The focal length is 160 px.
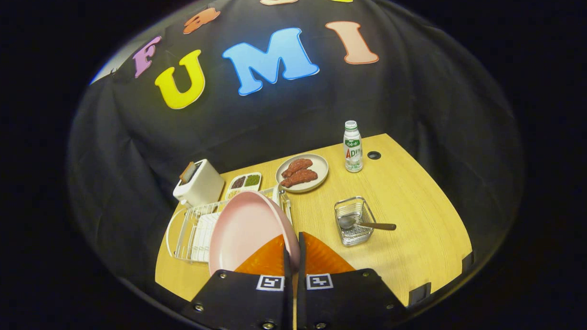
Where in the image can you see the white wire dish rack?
(188, 231)

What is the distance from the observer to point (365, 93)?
0.568m

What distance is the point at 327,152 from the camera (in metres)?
0.677

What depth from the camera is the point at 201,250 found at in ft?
1.238

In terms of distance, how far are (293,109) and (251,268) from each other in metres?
0.649

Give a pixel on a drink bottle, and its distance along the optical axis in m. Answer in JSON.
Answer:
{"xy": [352, 147], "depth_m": 0.453}

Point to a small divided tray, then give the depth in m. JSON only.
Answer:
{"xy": [245, 182], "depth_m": 0.629}

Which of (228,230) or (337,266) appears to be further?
(228,230)

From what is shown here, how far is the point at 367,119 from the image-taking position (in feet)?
2.126

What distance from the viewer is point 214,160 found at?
756 mm

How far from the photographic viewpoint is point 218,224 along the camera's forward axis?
22.0cm

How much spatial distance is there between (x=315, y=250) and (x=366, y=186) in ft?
1.354

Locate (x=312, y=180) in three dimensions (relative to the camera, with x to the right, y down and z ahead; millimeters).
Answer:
(66, 62, 539)

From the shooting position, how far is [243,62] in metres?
0.481

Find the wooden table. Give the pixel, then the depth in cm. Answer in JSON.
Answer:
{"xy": [411, 203], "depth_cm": 34.0}

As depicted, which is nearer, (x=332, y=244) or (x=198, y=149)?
(x=332, y=244)

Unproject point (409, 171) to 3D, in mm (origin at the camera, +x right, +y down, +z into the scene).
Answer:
(402, 20, 434)

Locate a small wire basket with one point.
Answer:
(353, 221)

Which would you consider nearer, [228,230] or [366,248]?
[228,230]

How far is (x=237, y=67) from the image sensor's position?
49.3 cm

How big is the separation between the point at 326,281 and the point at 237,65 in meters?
0.735

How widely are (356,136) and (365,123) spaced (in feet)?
0.975

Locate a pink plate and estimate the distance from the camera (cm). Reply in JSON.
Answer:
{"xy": [246, 228], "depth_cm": 20.8}
